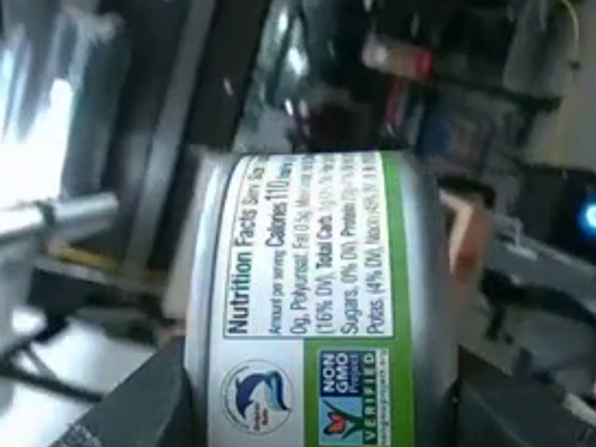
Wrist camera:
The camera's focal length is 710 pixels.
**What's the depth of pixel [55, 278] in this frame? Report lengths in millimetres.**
4095 millimetres.

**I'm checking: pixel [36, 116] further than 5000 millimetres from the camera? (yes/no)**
No.

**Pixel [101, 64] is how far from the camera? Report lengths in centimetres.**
426.0 centimetres.

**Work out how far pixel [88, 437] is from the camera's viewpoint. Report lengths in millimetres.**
70 millimetres.

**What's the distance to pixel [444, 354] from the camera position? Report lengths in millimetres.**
91 millimetres.

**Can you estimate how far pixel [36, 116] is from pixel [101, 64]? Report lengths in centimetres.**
68.8 centimetres.

